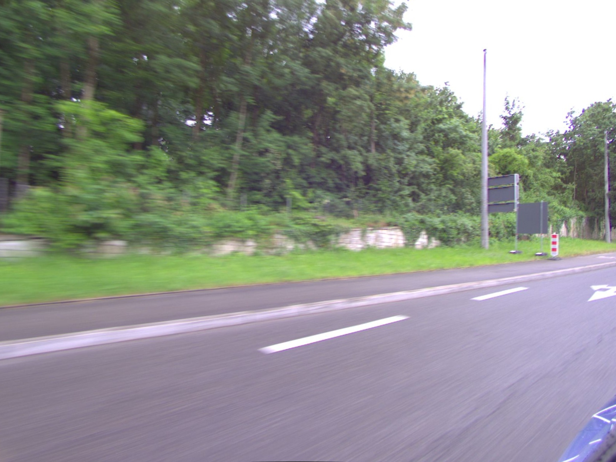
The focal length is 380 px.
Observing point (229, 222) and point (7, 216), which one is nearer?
point (7, 216)

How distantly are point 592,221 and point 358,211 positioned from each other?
125 ft

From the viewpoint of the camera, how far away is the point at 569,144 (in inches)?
1896

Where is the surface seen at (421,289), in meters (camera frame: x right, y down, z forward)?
(2.64, 1.32, 9.01)

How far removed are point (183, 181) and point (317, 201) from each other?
5.79m

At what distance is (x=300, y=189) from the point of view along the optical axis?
17.8m

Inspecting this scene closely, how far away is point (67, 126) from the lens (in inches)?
541

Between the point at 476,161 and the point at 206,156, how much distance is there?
21.1 metres

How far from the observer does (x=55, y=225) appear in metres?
9.32

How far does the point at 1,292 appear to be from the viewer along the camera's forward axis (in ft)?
21.3

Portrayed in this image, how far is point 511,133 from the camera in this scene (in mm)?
37920

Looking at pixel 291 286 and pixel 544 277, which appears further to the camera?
pixel 544 277

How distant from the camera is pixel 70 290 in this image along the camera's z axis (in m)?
7.07

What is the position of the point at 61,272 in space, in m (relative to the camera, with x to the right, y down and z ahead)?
(-5.30, 0.85, 8.07)

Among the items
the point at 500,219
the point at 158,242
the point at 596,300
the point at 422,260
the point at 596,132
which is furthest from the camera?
the point at 596,132

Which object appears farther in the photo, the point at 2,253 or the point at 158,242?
the point at 158,242

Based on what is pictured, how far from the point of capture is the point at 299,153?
58.7ft

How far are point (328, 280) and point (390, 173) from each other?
15118 mm

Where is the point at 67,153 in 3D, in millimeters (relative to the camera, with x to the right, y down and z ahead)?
(-7523, -2319, 11730)

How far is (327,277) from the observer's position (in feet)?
34.7

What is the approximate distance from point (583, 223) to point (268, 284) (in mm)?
43473

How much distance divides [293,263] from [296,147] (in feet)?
27.9

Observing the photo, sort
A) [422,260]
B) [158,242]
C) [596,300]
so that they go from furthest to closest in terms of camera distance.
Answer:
1. [422,260]
2. [158,242]
3. [596,300]
